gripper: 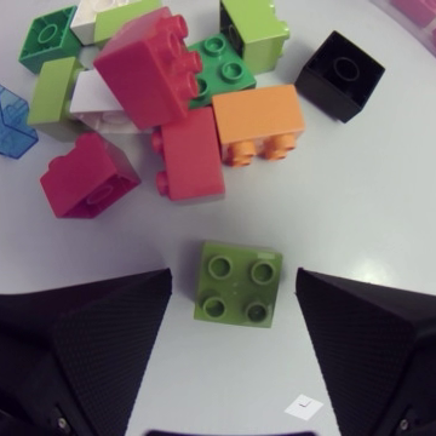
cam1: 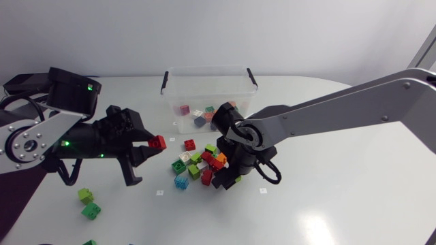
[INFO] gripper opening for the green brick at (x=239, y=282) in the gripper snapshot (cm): 3.1
